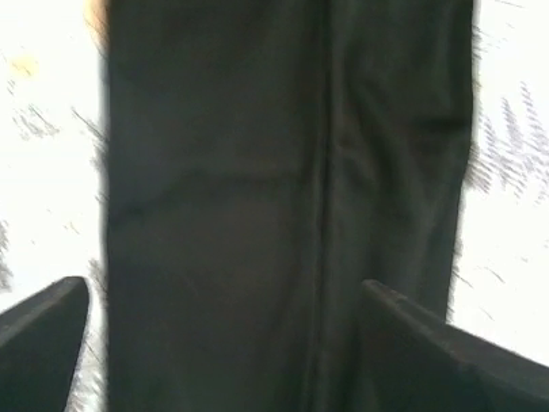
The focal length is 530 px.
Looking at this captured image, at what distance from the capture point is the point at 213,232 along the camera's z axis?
0.827 feet

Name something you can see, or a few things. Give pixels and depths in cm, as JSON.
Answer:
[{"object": "cloth", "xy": [274, 194], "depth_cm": 26.7}]

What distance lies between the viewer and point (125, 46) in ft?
0.752

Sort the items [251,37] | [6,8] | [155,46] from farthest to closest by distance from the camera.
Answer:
[251,37] > [155,46] > [6,8]

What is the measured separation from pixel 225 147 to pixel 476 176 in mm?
169

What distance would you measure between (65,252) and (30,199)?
0.088 feet

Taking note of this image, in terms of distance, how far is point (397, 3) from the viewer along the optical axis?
298mm

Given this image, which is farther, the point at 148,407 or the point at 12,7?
the point at 148,407

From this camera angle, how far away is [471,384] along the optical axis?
0.087 metres

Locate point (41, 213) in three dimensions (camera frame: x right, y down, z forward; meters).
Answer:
(-0.098, 0.003, 0.216)

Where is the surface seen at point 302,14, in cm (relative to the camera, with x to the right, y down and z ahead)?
(1.4, -9.5, 27.0)

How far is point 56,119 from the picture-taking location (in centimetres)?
21.7

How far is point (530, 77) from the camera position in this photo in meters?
0.356

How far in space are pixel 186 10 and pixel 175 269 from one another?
0.388 feet

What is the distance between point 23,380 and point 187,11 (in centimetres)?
18.6

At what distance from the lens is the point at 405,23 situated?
30.1 centimetres

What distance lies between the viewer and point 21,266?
21.3 centimetres

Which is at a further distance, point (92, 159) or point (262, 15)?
point (262, 15)
